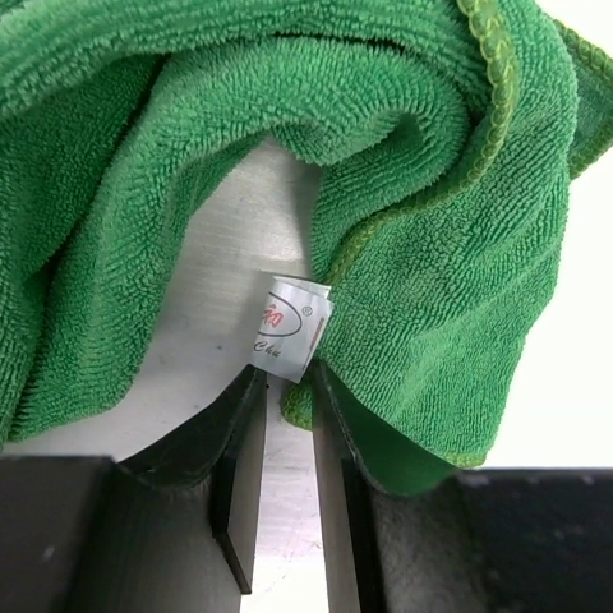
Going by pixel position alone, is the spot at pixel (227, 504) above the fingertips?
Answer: no
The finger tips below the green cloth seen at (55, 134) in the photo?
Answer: yes
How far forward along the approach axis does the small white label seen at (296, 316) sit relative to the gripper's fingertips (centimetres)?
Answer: 0.8 cm
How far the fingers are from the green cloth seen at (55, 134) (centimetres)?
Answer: 9.5 cm
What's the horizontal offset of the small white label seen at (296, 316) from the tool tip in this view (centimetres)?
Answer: right: 0.3 cm
